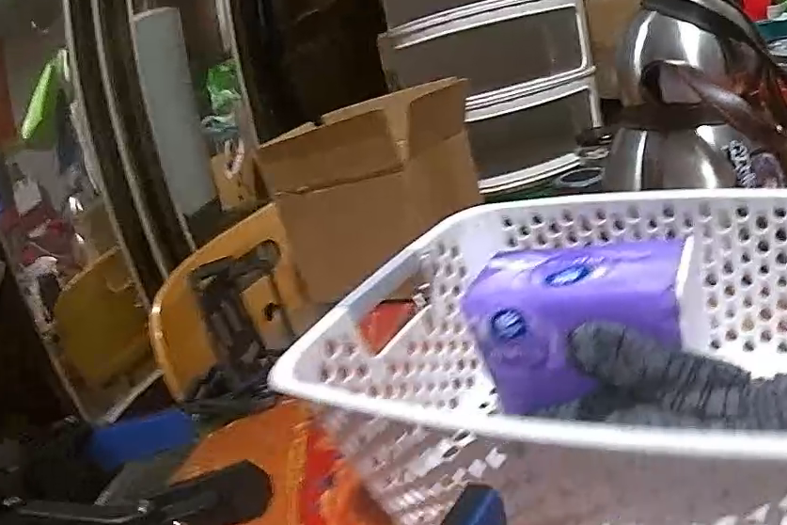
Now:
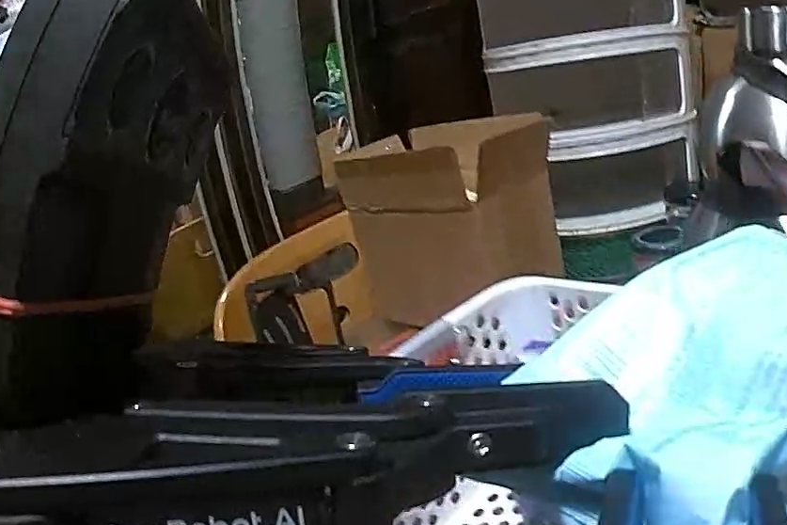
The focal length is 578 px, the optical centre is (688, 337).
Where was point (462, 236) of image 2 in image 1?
[393, 199]
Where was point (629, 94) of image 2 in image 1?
[534, 53]
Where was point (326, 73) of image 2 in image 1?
[209, 99]
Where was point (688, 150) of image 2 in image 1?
[592, 99]
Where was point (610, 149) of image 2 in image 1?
[520, 105]
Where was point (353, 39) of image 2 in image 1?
[247, 45]
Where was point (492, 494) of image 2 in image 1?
[470, 418]
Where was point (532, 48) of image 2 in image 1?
[441, 18]
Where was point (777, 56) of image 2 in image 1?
out of view
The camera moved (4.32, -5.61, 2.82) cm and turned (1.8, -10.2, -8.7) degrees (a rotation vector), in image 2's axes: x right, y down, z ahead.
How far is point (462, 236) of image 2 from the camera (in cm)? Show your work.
Match in image 1: (393, 199)
Lens distortion: too large to triangulate
Depth: about 49.8 cm
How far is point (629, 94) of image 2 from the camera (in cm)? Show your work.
Match in image 1: (534, 53)
Lens distortion: too large to triangulate
Depth: about 56.8 cm
